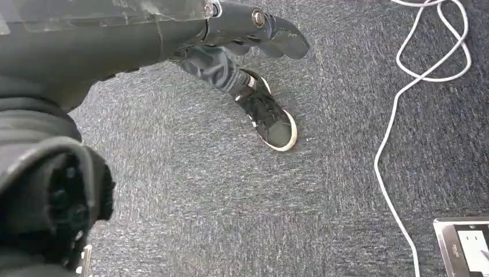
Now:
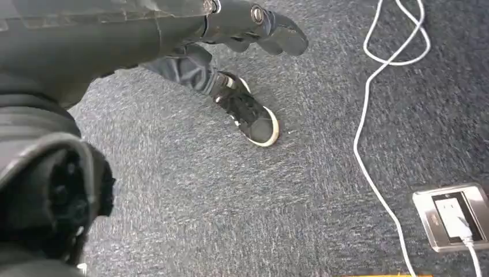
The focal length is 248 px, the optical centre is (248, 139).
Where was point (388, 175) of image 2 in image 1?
[409, 196]
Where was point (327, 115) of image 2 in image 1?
[349, 126]
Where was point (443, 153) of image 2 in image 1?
[472, 181]
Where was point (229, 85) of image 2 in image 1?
[251, 84]
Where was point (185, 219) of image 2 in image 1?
[192, 214]
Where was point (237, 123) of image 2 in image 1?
[254, 124]
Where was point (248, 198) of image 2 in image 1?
[258, 202]
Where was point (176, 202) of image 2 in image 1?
[184, 196]
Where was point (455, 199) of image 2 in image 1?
[480, 232]
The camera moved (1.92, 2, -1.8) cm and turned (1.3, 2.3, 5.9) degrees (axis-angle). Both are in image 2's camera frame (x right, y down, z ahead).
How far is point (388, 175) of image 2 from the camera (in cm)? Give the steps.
In image 1: (409, 196)
Lens distortion: small
Corrected for the turn = (409, 196) rotated by (-1.3, -2.3, -5.9) degrees = (401, 184)
Shift in x = 401 − 388 = 13 px
Pixels from centre = 401 − 248 = 153 px
Depth = (focal length × move right − pixels from centre × move ahead) ÷ shift = (248 × 1.92 − 153 × (-1.8)) ÷ 13 = (476.16 − (-275.4)) ÷ 13 = 751.56 ÷ 13 = 57.8 cm
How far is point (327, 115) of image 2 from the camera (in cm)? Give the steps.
In image 1: (349, 126)
Lens distortion: small
Corrected for the turn = (349, 126) rotated by (-1.3, -2.3, -5.9) degrees = (336, 122)
Shift in x = 336 − 327 = 9 px, too small to triangulate
Depth ≈ 67.5 cm
